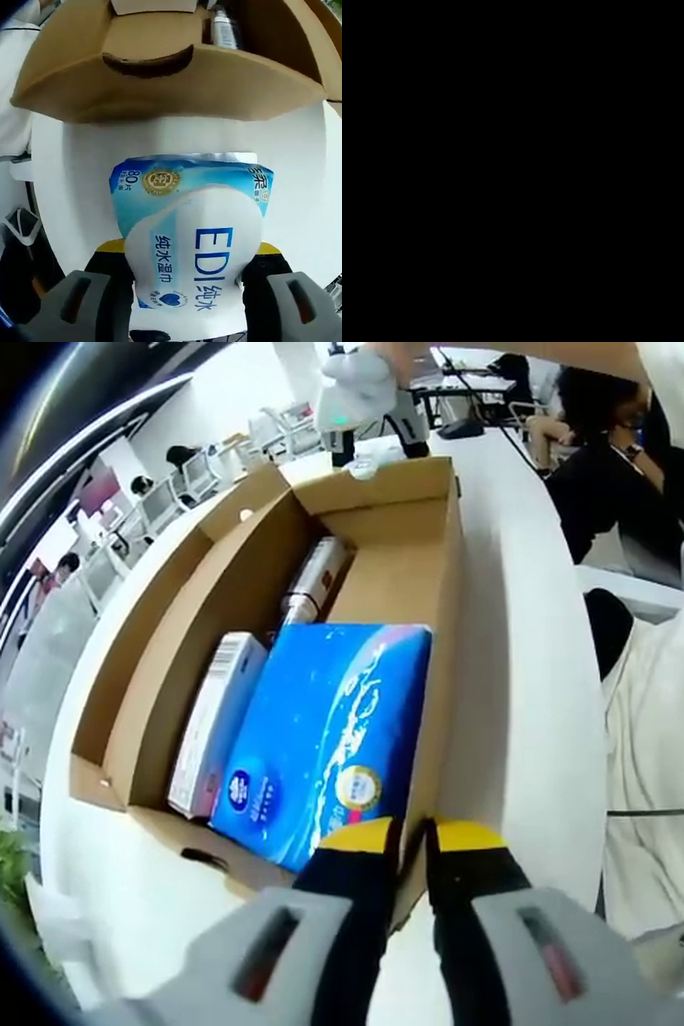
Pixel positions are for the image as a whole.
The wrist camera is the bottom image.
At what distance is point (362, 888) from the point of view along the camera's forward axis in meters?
0.065

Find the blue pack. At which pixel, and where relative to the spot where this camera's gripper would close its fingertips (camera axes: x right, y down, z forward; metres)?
[326, 734], offset (-0.031, -0.029, 0.020)

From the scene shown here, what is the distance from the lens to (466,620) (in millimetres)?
211

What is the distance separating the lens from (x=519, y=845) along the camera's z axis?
129 millimetres

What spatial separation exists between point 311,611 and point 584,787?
0.242 meters

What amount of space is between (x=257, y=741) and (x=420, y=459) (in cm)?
23.8

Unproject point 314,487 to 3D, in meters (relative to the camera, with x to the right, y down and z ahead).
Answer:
(-0.035, -0.180, 0.236)

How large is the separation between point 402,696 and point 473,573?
159mm

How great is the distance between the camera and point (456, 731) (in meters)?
0.176

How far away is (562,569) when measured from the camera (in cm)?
19.9

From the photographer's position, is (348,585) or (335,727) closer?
(335,727)

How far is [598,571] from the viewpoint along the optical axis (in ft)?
0.848

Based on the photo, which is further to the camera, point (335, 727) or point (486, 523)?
point (486, 523)

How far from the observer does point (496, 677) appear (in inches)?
7.13

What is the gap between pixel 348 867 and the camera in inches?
2.95

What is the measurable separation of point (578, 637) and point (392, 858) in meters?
0.200

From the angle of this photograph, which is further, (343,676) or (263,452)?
(263,452)

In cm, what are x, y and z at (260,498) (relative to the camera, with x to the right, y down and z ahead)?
(-9.6, -19.2, 26.5)
